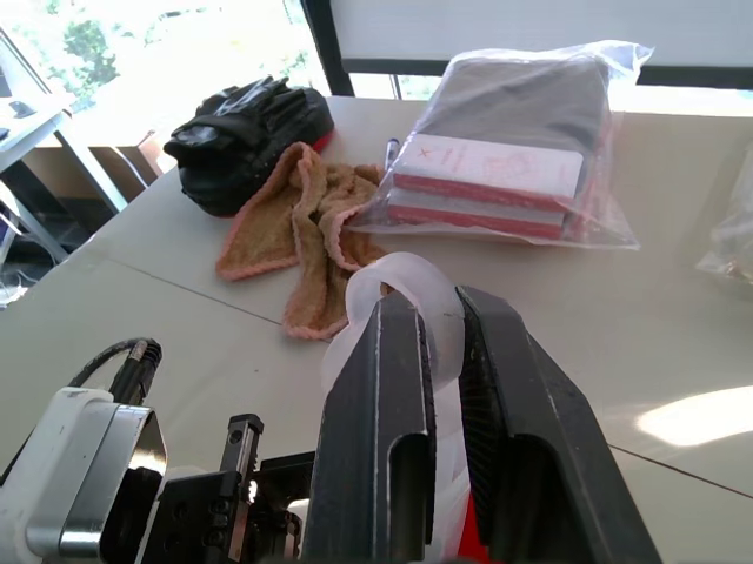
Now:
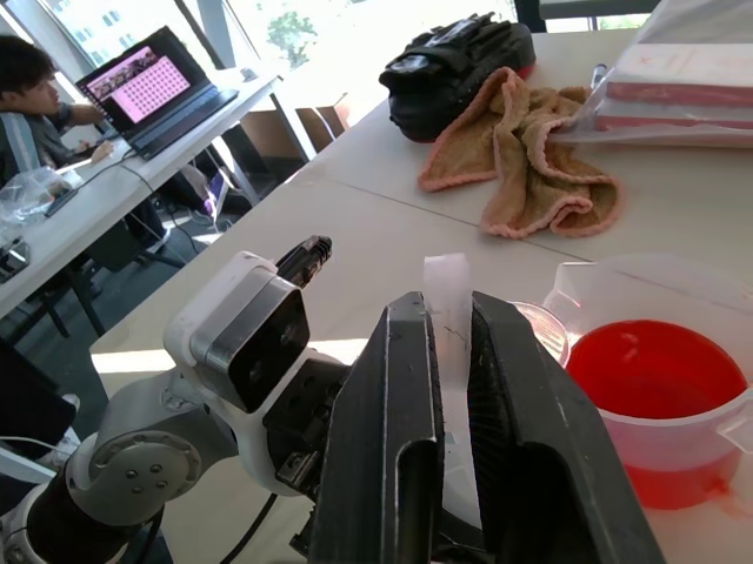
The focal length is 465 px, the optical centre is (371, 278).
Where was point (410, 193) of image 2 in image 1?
[208, 281]
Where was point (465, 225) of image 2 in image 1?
[267, 322]
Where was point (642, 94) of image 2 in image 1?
[426, 187]
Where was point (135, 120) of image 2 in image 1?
out of view
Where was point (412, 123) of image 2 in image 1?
[206, 199]
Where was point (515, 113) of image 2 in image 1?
[313, 193]
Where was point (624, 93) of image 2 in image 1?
[409, 185]
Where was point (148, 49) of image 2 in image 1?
out of view
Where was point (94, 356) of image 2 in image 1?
out of view
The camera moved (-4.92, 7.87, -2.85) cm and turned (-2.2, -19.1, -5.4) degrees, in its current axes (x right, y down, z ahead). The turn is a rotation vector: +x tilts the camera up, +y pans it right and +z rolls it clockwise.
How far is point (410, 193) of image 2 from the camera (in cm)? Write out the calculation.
Same point in image 1: (208, 281)
Lens distortion: small
With the camera's turn undone = (208, 281) rotated by (2.2, 19.1, 5.4) degrees = (370, 256)
Parallax in y = 256 − 193 = 63 px
Pixels from centre = 256 − 278 = -22 px
Depth = (focal length × move down − pixels from centre × move ahead) ÷ parallax = (465 × 7.87 − (-22) × (-2.85)) ÷ 63 = (3659.55 − 62.7) ÷ 63 = 3596.85 ÷ 63 = 57.1 cm
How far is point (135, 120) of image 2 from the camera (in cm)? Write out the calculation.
Same point in image 1: out of view, so can't triangulate
Depth by eye ≈ 140.0 cm
